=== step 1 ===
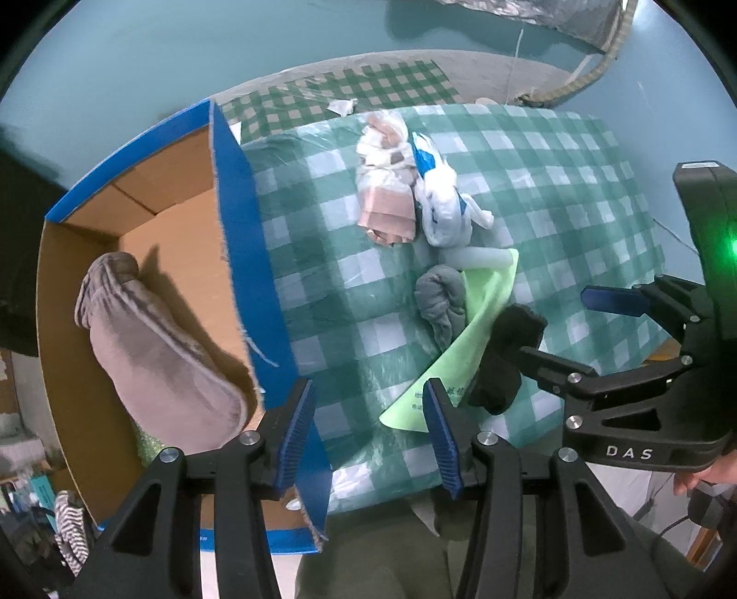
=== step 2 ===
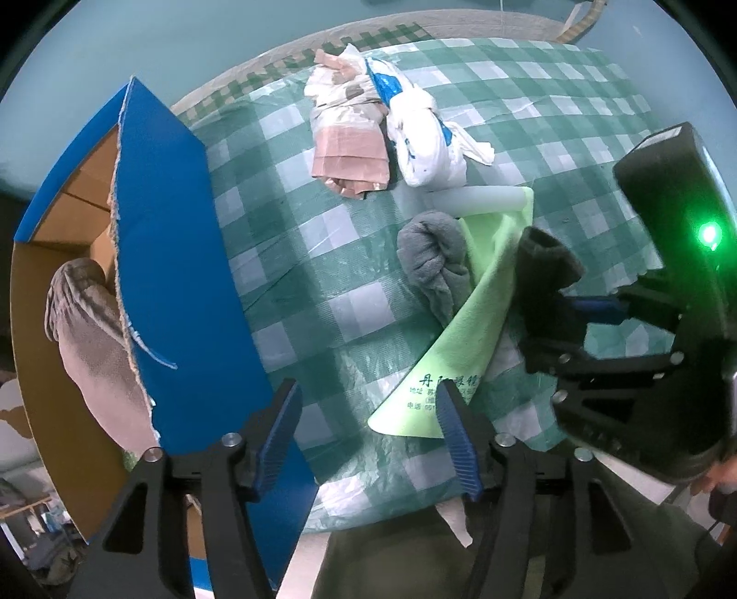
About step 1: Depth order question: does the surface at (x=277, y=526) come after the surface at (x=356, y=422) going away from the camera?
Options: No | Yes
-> No
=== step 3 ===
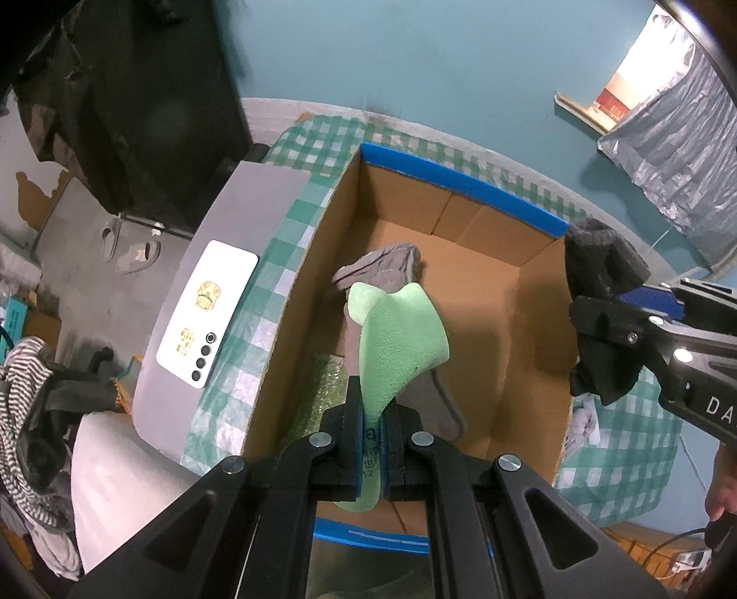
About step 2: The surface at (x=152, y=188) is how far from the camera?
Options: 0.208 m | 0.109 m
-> 0.109 m
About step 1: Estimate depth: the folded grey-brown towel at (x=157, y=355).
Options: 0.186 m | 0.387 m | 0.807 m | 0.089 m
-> 0.186 m
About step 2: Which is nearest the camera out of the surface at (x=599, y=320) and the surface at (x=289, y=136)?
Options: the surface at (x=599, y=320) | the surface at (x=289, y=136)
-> the surface at (x=599, y=320)
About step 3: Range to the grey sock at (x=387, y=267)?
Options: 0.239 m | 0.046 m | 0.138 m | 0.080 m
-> 0.239 m
